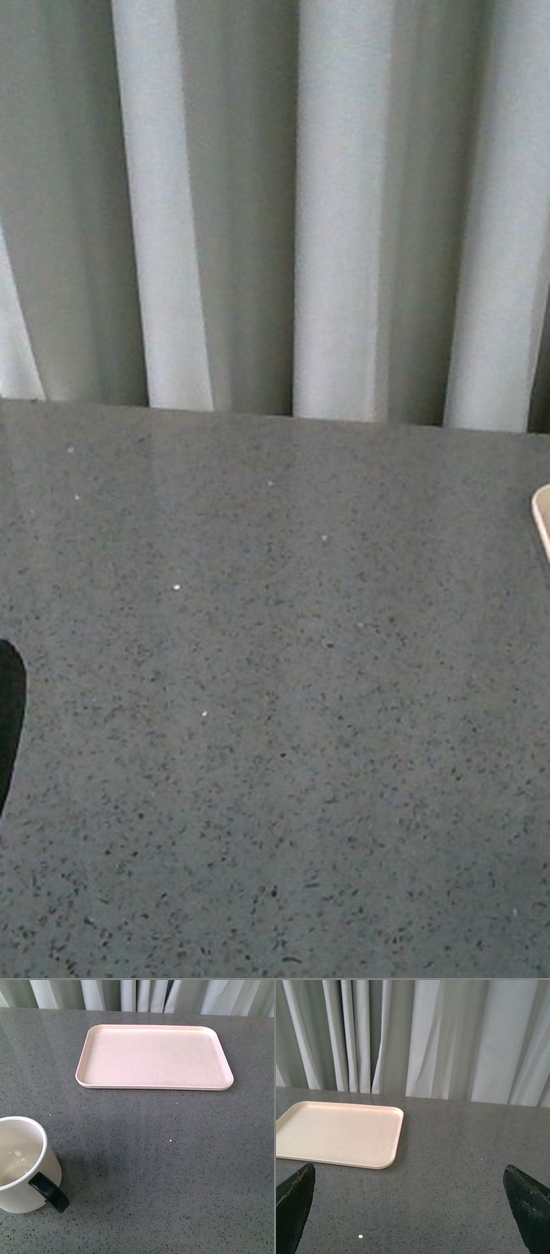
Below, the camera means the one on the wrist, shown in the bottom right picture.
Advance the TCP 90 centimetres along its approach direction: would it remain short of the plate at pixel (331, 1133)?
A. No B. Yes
A.

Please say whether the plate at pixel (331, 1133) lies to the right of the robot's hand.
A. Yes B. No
B.

